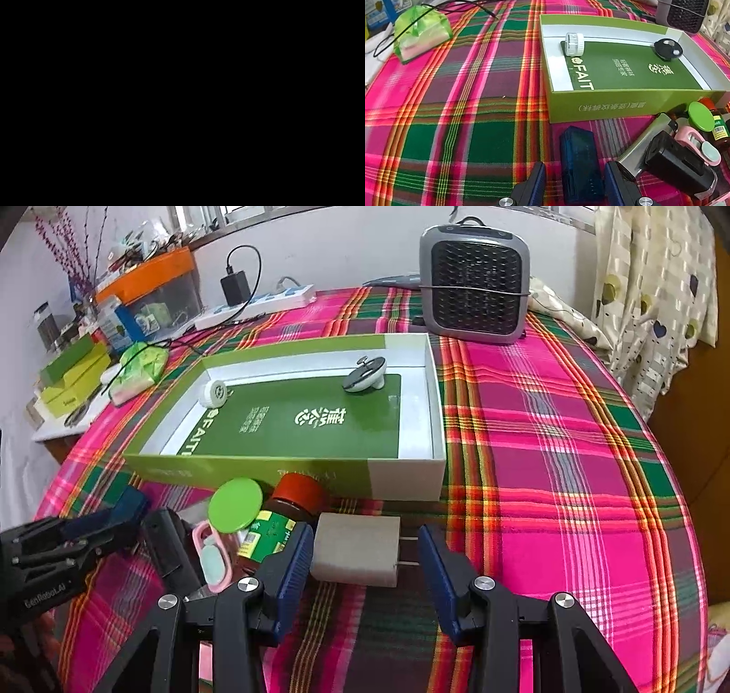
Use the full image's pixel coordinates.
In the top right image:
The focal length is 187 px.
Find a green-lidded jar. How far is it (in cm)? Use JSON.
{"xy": [700, 116], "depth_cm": 14.0}
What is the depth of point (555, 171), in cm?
12.7
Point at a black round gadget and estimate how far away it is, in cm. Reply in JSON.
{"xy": [668, 48], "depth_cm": 23.3}
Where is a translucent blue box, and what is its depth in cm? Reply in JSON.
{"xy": [580, 163], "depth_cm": 12.1}
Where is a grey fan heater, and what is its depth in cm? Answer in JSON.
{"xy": [683, 2], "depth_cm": 26.7}
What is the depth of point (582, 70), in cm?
19.5
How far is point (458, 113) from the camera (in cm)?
14.5
